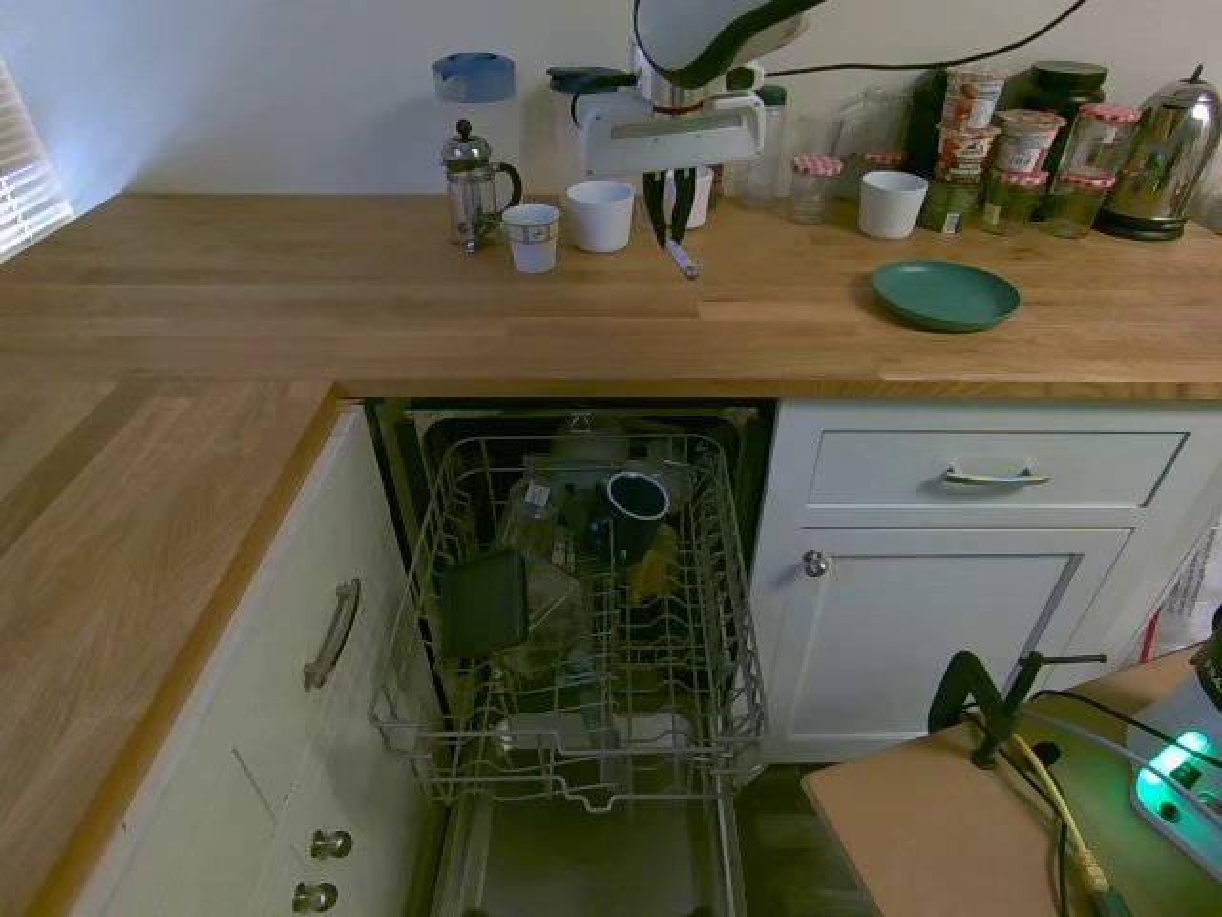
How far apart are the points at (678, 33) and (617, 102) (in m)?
0.177
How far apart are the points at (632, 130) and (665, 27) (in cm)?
18.9
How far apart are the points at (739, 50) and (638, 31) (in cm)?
8.3
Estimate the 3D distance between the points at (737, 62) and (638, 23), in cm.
8.8
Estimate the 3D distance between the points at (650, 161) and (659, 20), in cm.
21.4
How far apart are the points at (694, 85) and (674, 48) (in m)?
0.036
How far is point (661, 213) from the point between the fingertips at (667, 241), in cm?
4.5
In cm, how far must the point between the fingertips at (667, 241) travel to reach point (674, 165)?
10.1
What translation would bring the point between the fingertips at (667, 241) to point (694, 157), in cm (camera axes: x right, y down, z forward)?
2.2, -6.6, -8.4
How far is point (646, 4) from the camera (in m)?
0.593
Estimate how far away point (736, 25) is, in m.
0.566
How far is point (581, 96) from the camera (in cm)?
75.5
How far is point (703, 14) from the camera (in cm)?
57.2
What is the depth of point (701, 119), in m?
0.785
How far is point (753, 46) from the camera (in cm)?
62.3
